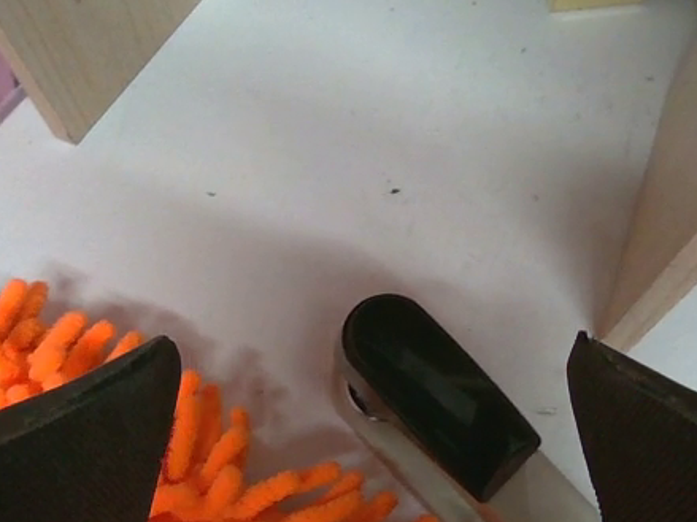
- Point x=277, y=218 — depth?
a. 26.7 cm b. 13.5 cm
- a
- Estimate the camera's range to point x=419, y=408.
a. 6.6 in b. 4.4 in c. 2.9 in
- a
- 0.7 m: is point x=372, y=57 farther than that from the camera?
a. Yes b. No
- b
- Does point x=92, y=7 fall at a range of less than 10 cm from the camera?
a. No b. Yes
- a
